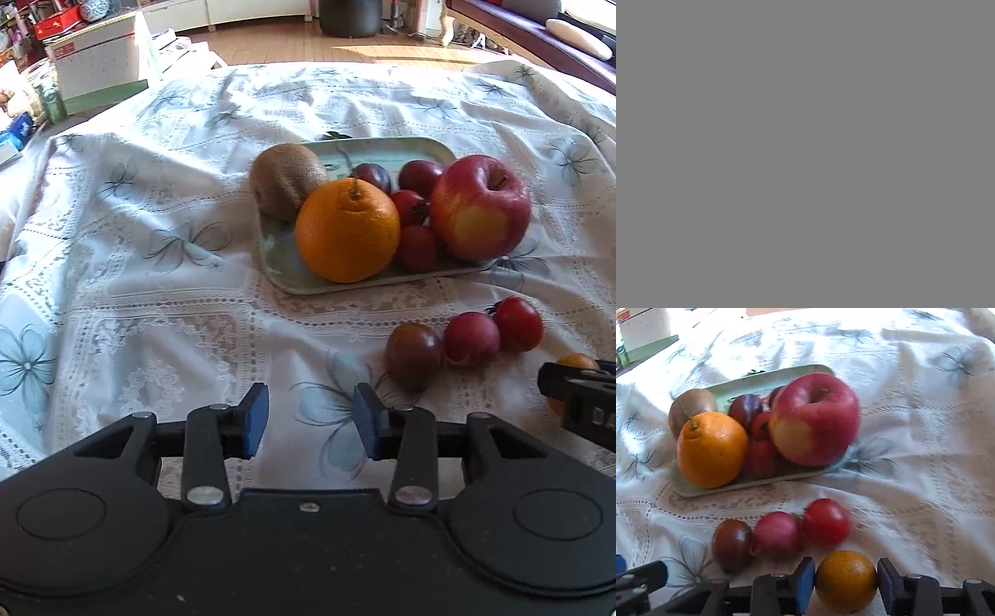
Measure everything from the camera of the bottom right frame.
Q1. Determine the distance from the tray located at (694, 490) to the tablecloth located at (969, 477). Give it in cm.
A1. 25.4 cm

Q2. am i right that point (831, 571) is further from camera than the tray located at (694, 490)
A2. nope

Q3. Depth ordering question: the tablecloth located at (969, 477) in front of the yellow-orange cherry tomato located at (845, 581) relative to the camera?
A3. nope

Q4. what is distance of point (912, 343) to the camera
Give it in cm.
A4. 33.9 cm

Q5. Is point (633, 471) nearer to the point the photo was taken from than point (726, 562)?
A5. nope

Q6. what depth is point (705, 339) at
Give it in cm.
A6. 57.4 cm

Q7. Work out whether point (975, 332) or point (984, 442) is the more distant one.
A7. point (975, 332)

